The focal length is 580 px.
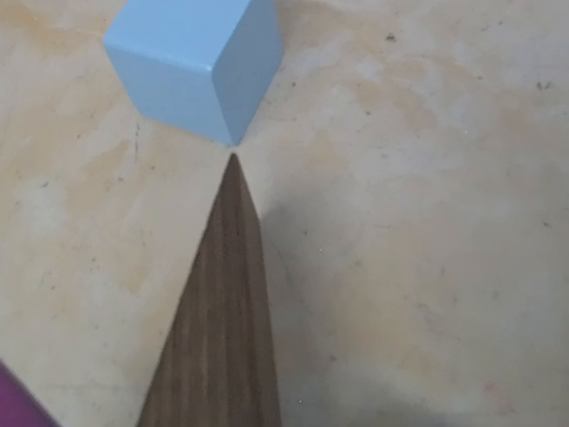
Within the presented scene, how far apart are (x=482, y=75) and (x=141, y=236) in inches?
3.48

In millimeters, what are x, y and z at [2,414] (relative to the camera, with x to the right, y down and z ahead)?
(-56, 36, 114)

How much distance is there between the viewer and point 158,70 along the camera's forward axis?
124 millimetres

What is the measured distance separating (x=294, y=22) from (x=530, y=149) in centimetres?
6.6

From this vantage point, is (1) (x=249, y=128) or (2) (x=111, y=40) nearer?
(2) (x=111, y=40)

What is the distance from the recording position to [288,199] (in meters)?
0.136

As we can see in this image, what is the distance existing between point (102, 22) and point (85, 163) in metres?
0.048

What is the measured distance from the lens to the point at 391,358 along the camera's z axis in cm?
11.9

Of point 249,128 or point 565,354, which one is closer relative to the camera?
point 565,354

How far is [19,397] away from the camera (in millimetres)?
117

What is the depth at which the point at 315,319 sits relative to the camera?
0.124 meters

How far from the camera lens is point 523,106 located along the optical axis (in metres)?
0.139

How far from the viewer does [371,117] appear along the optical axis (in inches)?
5.61

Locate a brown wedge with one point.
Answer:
[207, 384]

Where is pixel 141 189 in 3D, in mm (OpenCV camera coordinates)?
(-36, -6, 142)

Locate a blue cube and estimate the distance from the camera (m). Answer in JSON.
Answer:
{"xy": [194, 45], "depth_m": 0.119}

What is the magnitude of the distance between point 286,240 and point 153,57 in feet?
0.156

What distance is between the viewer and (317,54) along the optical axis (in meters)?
0.152
